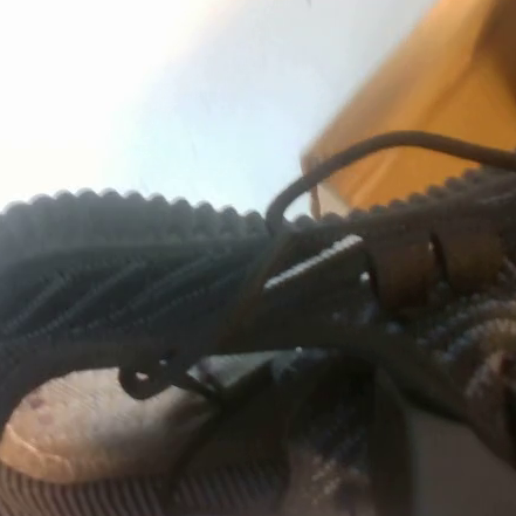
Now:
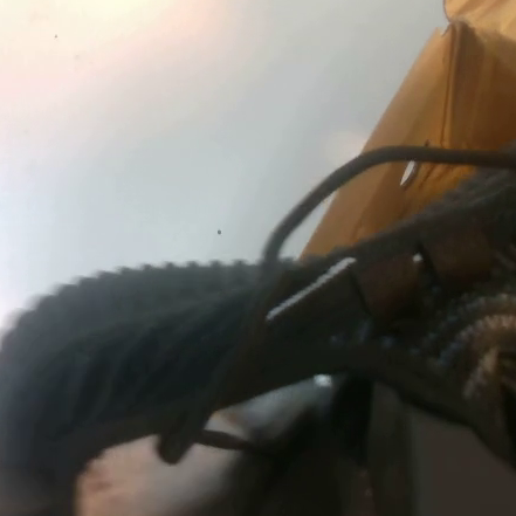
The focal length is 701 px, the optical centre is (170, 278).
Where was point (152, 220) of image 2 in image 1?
[246, 8]
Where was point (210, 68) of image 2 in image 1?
out of view
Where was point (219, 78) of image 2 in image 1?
out of view
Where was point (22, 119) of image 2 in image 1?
out of view
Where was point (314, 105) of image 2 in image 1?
out of view
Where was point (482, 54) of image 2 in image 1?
out of view
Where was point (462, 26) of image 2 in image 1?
out of view
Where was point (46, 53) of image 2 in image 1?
out of view
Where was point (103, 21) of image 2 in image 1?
out of view
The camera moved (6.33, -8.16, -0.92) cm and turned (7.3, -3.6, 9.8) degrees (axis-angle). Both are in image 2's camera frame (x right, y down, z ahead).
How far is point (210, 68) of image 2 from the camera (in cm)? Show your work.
Same point in image 1: out of view, so can't triangulate
Depth ≈ 48.4 cm
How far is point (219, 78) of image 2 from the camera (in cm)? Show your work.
Same point in image 1: out of view, so can't triangulate
Depth ≈ 48.0 cm
